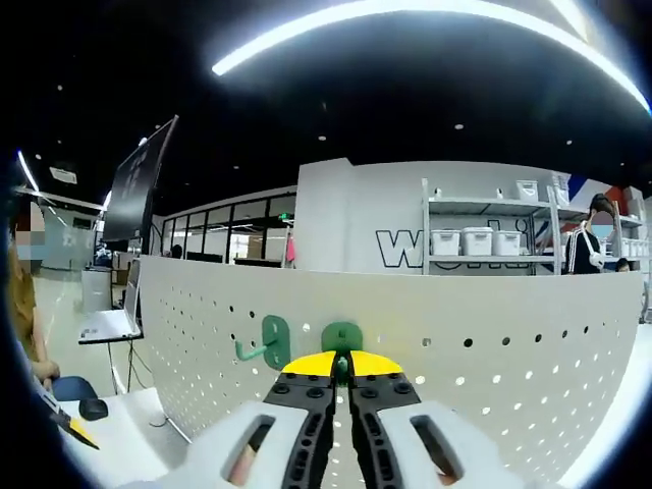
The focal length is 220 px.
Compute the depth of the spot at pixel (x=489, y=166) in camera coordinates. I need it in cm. It's roughly 216.9 centimetres from the lens.
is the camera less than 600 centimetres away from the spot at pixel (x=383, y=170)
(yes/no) yes
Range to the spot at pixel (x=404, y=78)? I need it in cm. The camera is 139.9 centimetres from the spot at pixel (x=404, y=78).
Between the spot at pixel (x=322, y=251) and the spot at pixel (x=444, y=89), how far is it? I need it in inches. My estimate is 89.8 inches.
